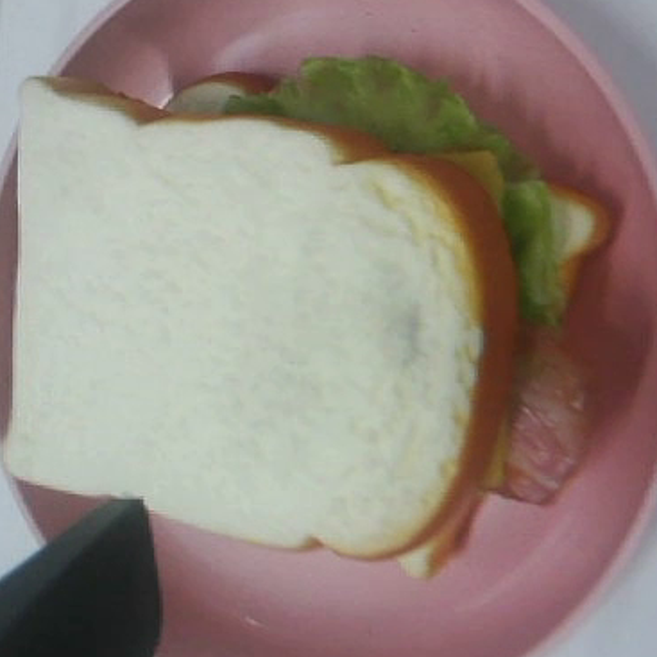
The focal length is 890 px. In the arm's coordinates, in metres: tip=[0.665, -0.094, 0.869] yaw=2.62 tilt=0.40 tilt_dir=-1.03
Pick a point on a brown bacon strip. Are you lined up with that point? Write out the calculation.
Brown bacon strip: at (539, 430)
Going straight down, the gripper lands at: (569, 386)
Offset right in the image ~ -0.007 m
Offset up in the image ~ -0.011 m
Image right, in the arm's axes = (cos(yaw), sin(yaw)) = (cos(2.62), sin(2.62)) = (-0.867, 0.498)
Image up, in the arm's axes = (-sin(yaw), cos(yaw)) = (-0.498, -0.867)
Move = offset right * image right + offset up * image up = -0.007 * (-0.867, 0.498) + (-0.011) * (-0.498, -0.867) = (0.012, 0.006) m
New position = tip + move = (0.665, -0.094) + (0.012, 0.006) = (0.677, -0.088) m
Length of the move = sqrt(0.012**2 + 0.006**2) = 0.013 m
Lined up (within 0.02 m)? 0.013 < 0.02, so yes
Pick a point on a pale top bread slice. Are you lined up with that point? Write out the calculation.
Pale top bread slice: at (237, 330)
Going straight down, the gripper lands at: (569, 386)
Offset right in the image ~ -0.075 m
Offset up in the image ~ 0.011 m
Image right, in the arm's axes = (cos(yaw), sin(yaw)) = (cos(2.62), sin(2.62)) = (-0.867, 0.498)
Image up, in the arm's axes = (-sin(yaw), cos(yaw)) = (-0.498, -0.867)
Move = offset right * image right + offset up * image up = -0.075 * (-0.867, 0.498) + 0.011 * (-0.498, -0.867) = (0.060, -0.047) m
New position = tip + move = (0.665, -0.094) + (0.060, -0.047) = (0.725, -0.141) m
Length of the move = sqrt(0.060**2 + (-0.047)**2) = 0.076 m
Lined up (within 0.02 m)? 0.076 >= 0.02, so no
